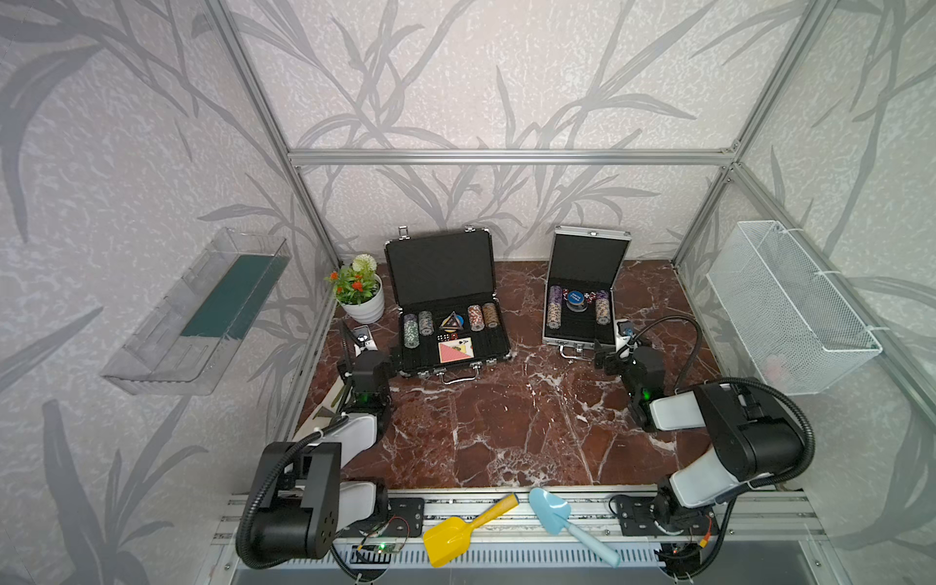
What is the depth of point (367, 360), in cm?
70.2
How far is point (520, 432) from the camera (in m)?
0.87
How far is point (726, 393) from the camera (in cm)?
54.4
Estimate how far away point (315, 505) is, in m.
0.42
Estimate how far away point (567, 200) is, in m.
1.10
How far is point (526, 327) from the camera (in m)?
1.07
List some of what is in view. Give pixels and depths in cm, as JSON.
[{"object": "silver aluminium poker case", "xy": [583, 270], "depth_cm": 106.6}, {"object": "potted plant red flowers", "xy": [358, 284], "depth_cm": 96.3}, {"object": "pink object in basket", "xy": [771, 364], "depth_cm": 75.3}, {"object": "yellow toy shovel", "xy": [447, 539], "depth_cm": 72.0}]
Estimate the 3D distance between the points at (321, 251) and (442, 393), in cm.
64.1
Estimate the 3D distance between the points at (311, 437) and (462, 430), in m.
0.44
